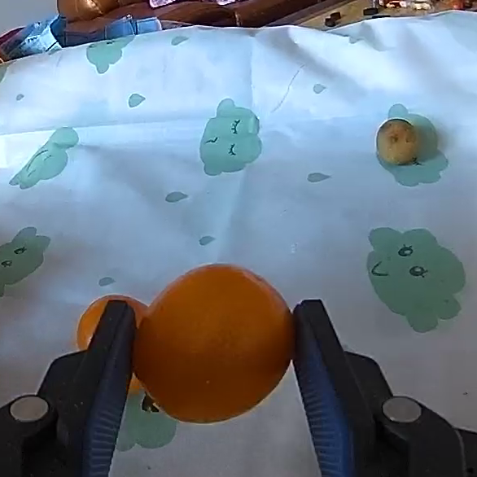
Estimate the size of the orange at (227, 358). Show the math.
Real span ≈ 3.4 cm
Edges: (161, 292), (265, 396)
Span in the image = √((265 − 161)² + (396 − 292)²) = 147 px
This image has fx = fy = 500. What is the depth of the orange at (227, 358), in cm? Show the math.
Distance = focal length × real span / span in the image = 500 × 3.4 / 147 = 11.6 cm
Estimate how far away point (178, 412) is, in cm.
10.9
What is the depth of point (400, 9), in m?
1.653
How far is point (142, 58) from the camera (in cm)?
39.0
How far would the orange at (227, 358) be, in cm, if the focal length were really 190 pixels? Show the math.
Distance = focal length × real span / span in the image = 190 × 3.4 / 147 = 4.4 cm
